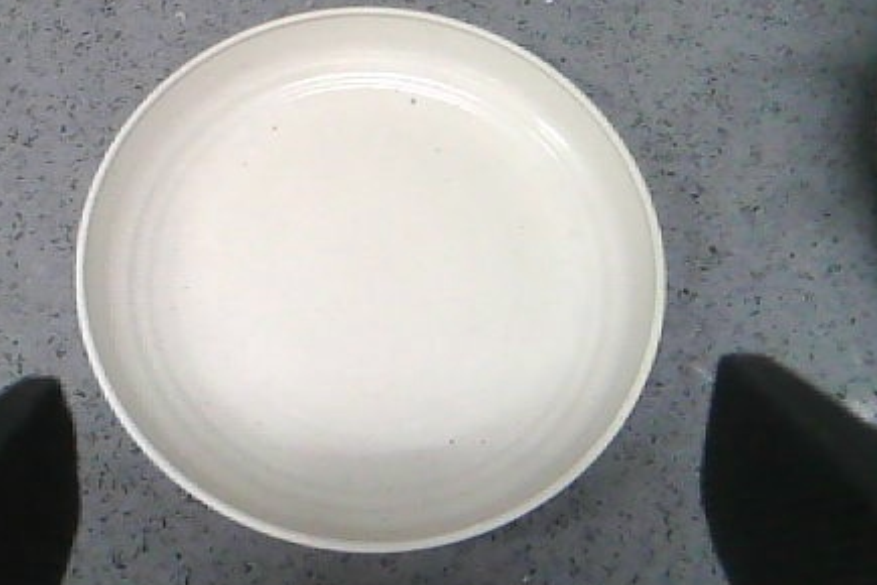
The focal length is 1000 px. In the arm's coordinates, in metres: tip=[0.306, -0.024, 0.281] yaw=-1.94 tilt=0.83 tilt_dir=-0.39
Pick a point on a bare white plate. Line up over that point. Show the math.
Bare white plate: pixel (373, 273)
Going straight down, the gripper lands at: (351, 576)
Error right in the image ≈ 0.006 m
Error up in the image ≈ 0.096 m
Image right, in the arm's axes = (cos(yaw), sin(yaw)) = (cos(-1.94), sin(-1.94)) = (-0.361, -0.933)
Image up, in the arm's axes = (-sin(yaw), cos(yaw)) = (0.933, -0.361)
Move = error right × image right + error up × image up = 0.006 × (-0.361, -0.933) + 0.096 × (0.933, -0.361) = (0.087, -0.040) m
Goal = tip + move = (0.306, -0.024) + (0.087, -0.040) = (0.393, -0.064) m
Length of the move = √(0.087² + (-0.040)²) = 0.096 m
Lined up already (within 0.02 m)? 0.096 ≥ 0.02, so no
